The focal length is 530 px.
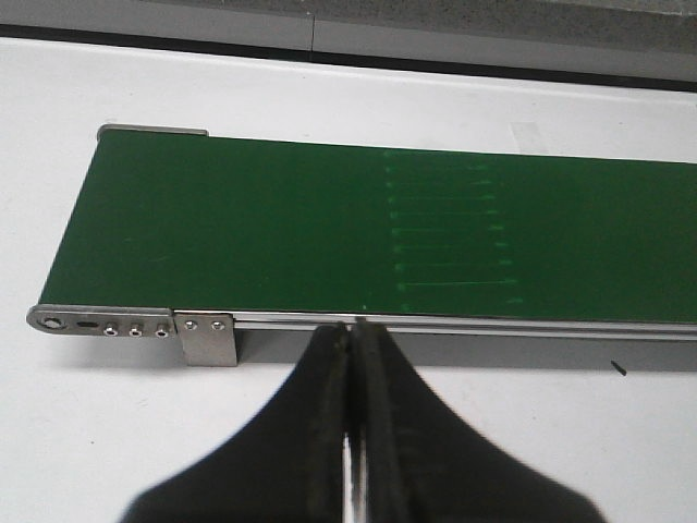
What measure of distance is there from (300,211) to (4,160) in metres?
0.28

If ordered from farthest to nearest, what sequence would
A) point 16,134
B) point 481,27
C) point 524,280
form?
point 481,27
point 16,134
point 524,280

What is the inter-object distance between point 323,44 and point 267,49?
0.06 metres

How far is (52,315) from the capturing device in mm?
304

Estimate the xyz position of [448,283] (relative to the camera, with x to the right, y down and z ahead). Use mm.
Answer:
(64, 30, 344)

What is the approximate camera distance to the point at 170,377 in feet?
1.18

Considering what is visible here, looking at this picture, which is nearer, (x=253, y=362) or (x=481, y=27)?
(x=253, y=362)

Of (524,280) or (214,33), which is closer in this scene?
(524,280)

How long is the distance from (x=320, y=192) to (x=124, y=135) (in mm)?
151

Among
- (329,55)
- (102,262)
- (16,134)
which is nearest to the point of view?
(102,262)

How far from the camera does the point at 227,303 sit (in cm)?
31.8

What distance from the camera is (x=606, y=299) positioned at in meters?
0.35

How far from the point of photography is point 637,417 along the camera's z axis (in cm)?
37.5

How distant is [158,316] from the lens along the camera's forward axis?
31.0 centimetres

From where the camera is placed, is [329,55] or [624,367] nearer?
[624,367]

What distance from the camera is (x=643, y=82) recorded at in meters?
0.62

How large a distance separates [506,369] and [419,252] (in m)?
0.11

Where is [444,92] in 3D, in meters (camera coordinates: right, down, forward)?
(0.103, -0.157, 0.580)

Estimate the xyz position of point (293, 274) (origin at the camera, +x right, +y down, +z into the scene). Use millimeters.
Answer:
(-35, 23, 337)

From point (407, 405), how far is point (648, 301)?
1.074 feet

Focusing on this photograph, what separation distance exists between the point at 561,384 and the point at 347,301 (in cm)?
17.6

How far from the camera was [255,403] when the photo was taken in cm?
35.3

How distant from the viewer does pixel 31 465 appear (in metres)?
0.32
